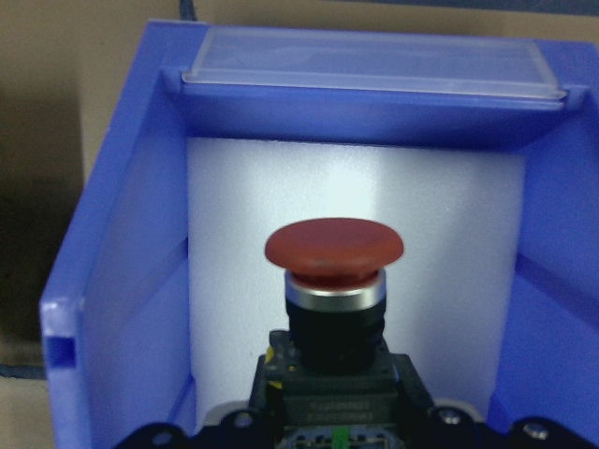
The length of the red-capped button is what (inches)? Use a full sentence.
In the real world, the longest dimension of the red-capped button is about 1.6 in.
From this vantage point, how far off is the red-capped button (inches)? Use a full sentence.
From the lens, the red-capped button is about 4.8 in away.
